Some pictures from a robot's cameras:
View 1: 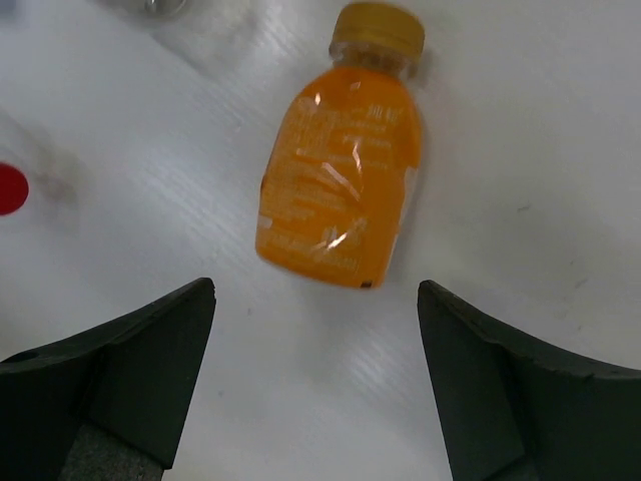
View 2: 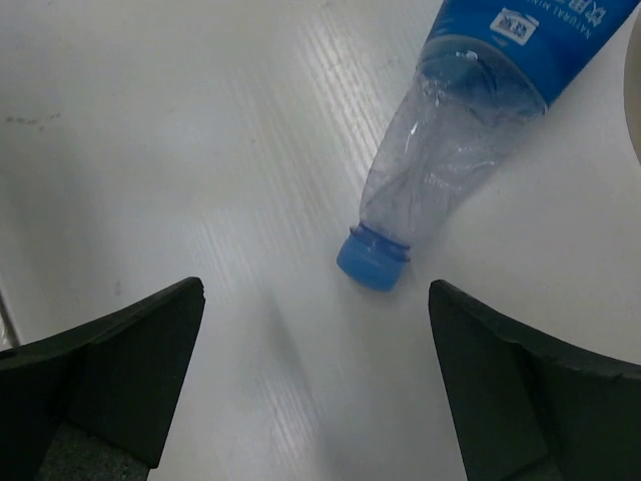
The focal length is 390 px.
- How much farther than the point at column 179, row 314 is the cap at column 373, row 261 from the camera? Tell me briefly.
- Something like 6.0 cm.
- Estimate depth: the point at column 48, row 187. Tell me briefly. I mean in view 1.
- About 25.1 cm.
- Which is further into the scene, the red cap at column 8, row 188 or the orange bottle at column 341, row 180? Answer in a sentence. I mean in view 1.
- The red cap is more distant.
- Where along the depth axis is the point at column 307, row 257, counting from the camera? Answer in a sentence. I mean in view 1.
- I'd say 16.0 cm.
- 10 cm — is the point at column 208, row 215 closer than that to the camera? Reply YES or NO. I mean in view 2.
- NO
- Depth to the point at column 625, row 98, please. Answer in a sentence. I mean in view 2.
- The camera is 19.6 cm from the point at column 625, row 98.
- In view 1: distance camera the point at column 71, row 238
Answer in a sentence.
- The point at column 71, row 238 sits about 25.5 cm away.
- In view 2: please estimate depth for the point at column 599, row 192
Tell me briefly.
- 20.2 cm or so.
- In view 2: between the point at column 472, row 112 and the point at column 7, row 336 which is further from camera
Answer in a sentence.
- I'd go with the point at column 7, row 336.
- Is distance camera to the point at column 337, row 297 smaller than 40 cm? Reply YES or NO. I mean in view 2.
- YES
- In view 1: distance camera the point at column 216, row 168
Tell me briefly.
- 22.3 cm from the camera.
